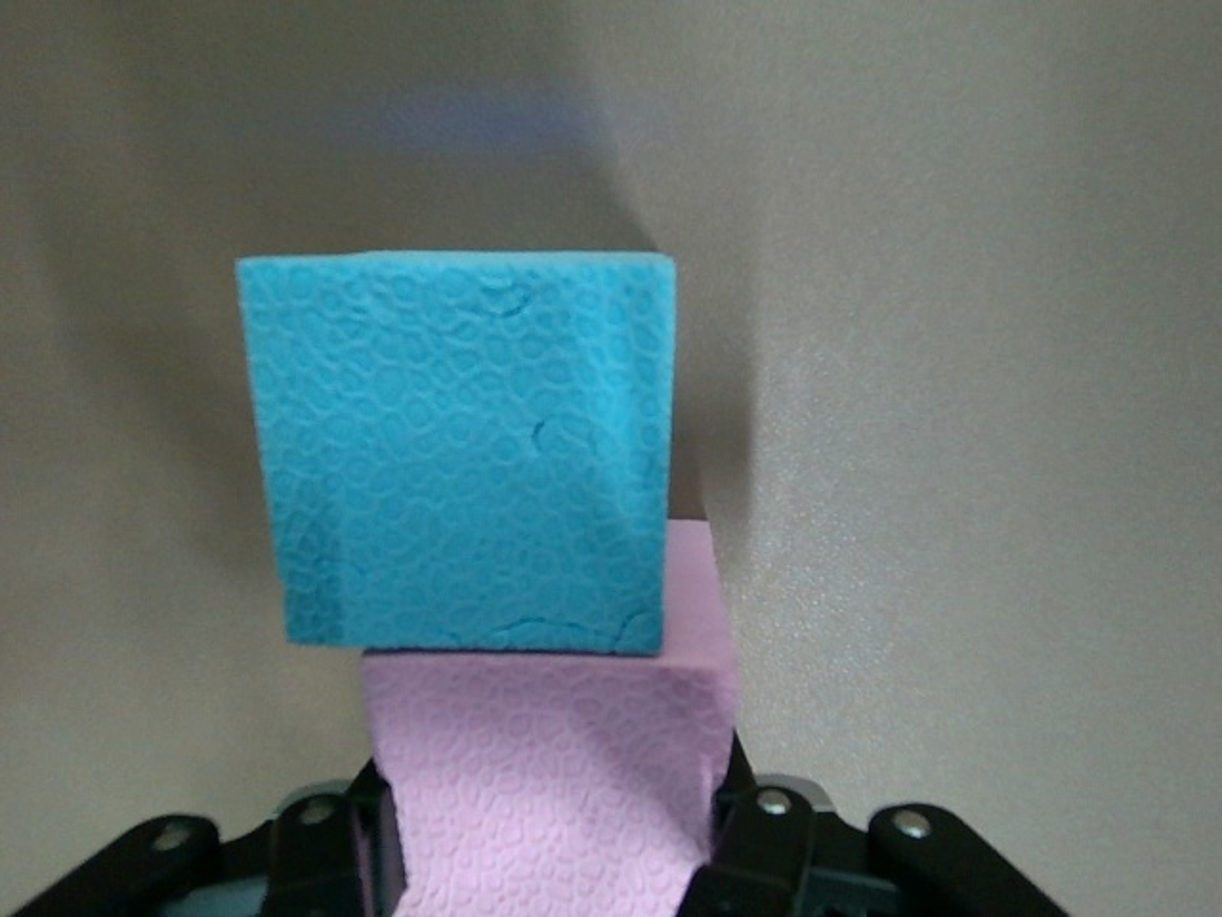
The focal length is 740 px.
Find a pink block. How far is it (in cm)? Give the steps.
Location: (545, 784)
Opposite edges: (377, 762), (734, 709)
Size in the image = √((734 − 377)² + (762 − 709)²) = 361 px
Real size ≈ 5.7 cm
Depth = focal length × real size / size in the image = 740 × 5.7 / 361 = 11.7 cm
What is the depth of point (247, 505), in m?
0.176
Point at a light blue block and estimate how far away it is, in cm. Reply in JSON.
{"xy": [459, 459], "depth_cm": 10.7}
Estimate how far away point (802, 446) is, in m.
0.169
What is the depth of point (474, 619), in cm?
11.3
